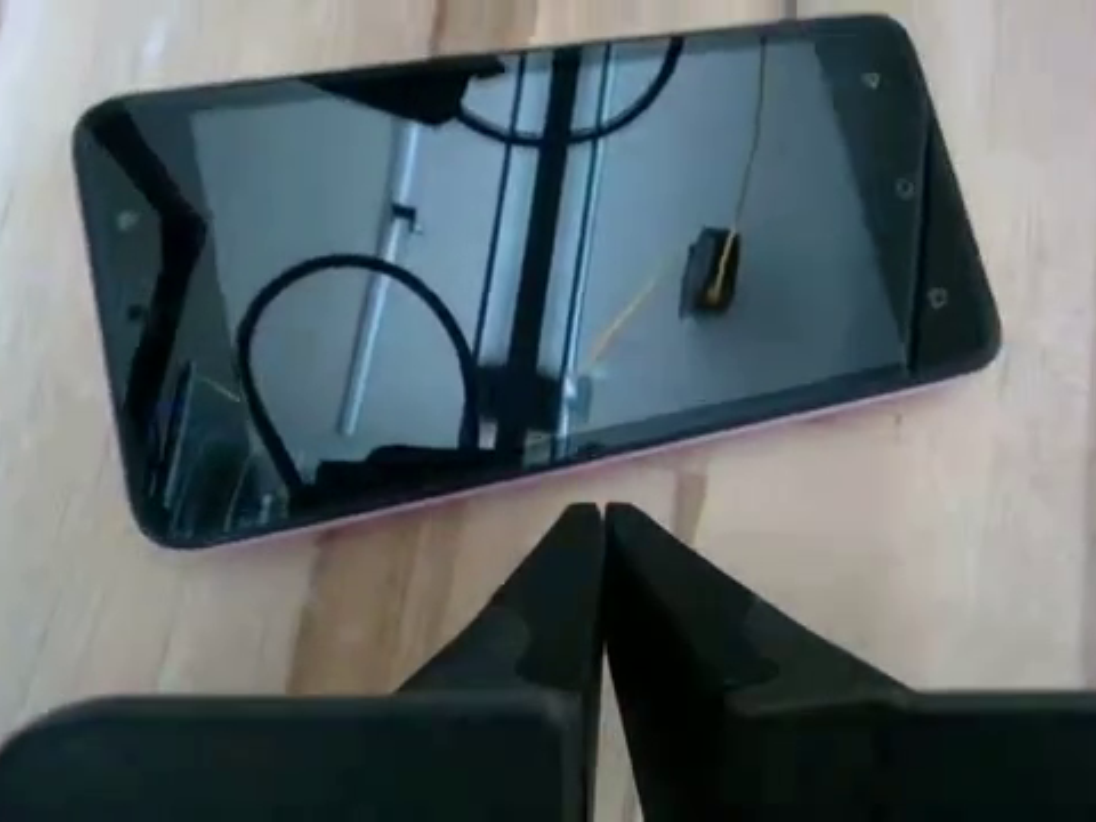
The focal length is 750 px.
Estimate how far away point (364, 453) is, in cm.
11.7
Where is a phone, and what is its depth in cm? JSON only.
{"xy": [482, 270], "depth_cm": 12.3}
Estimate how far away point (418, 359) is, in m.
0.120
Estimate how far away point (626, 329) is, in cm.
12.5
